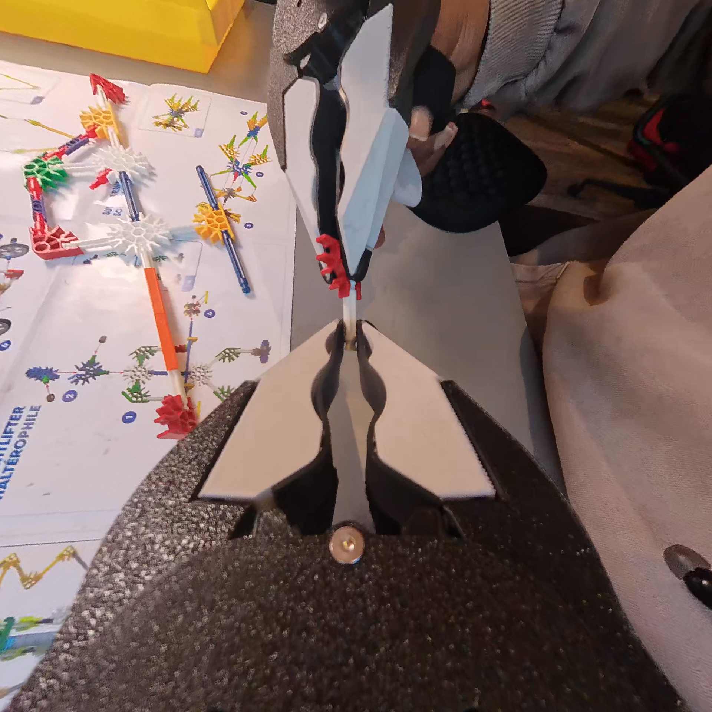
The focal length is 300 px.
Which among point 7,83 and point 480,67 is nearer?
point 480,67

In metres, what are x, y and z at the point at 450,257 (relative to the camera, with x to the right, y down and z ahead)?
(0.080, -0.084, 0.254)

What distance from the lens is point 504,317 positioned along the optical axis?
9.21 inches

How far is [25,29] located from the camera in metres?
0.285

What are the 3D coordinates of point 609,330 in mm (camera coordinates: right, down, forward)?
(140, -14, 165)

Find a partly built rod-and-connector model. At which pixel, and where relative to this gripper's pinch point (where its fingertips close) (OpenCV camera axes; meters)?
(127, 227), offset (-0.157, -0.074, 0.052)

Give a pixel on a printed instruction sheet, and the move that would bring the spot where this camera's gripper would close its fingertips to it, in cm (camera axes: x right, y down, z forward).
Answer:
[96,462], offset (-12.9, 6.8, -0.4)

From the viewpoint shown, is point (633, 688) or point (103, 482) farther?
point (103, 482)

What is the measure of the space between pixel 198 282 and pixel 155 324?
40mm

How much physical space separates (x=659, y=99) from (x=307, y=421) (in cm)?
197.7

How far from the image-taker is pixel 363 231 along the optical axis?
0.418 ft

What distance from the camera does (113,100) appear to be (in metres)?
0.267

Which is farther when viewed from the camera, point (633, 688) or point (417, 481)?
point (417, 481)

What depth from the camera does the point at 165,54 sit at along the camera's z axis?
0.299 m

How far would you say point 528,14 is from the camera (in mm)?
176

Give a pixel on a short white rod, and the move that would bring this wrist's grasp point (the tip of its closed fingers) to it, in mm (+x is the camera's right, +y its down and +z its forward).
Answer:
(349, 310), offset (-3, -6, -16)

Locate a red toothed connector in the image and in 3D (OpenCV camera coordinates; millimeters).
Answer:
[333, 266], at (-10, -39, 130)

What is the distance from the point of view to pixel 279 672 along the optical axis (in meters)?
0.039

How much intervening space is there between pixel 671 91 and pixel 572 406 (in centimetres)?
25.3

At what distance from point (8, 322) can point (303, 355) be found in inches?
7.57

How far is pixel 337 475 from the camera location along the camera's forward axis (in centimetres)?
16.5
